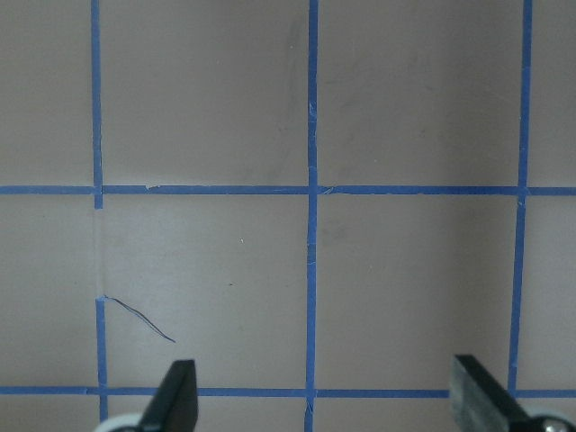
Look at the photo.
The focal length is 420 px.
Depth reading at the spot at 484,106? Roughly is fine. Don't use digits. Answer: four hundred sixty-seven millimetres
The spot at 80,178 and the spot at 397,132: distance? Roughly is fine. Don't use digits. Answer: three hundred sixty-three millimetres
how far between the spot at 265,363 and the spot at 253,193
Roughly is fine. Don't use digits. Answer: two hundred millimetres
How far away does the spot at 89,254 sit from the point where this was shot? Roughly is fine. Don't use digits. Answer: four hundred eighty-four millimetres
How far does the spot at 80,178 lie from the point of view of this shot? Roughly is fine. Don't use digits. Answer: four hundred seventy-seven millimetres
